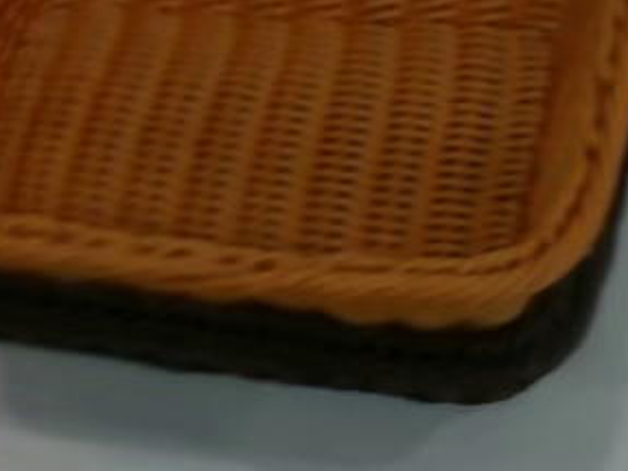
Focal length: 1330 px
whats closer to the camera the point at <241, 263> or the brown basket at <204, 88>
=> point at <241, 263>
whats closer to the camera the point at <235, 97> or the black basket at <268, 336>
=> black basket at <268, 336>
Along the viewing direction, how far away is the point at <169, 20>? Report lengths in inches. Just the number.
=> 23.0
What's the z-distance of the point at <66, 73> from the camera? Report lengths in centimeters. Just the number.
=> 57.8
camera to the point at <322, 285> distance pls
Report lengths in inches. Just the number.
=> 14.8
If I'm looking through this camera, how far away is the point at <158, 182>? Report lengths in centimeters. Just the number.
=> 54.4
